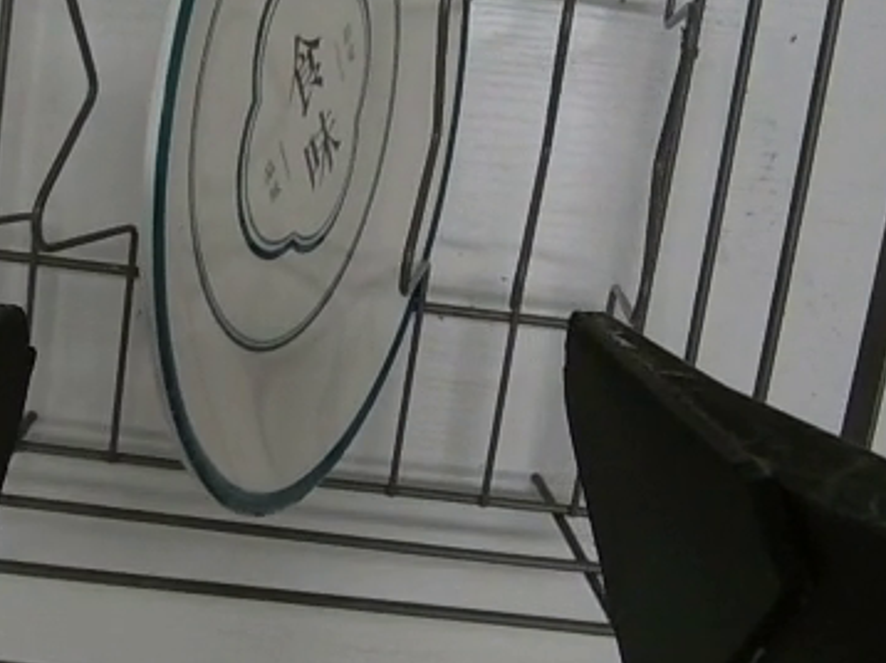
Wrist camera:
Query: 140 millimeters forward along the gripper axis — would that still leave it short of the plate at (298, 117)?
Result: no
